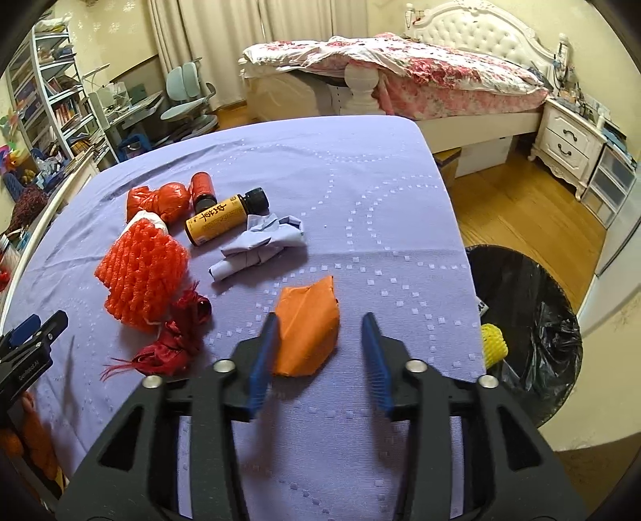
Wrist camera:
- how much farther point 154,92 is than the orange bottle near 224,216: 61.9in
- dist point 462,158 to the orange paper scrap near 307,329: 50.3in
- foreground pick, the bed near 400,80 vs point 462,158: The bed near 400,80
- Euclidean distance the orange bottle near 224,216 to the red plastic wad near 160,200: 3.3in
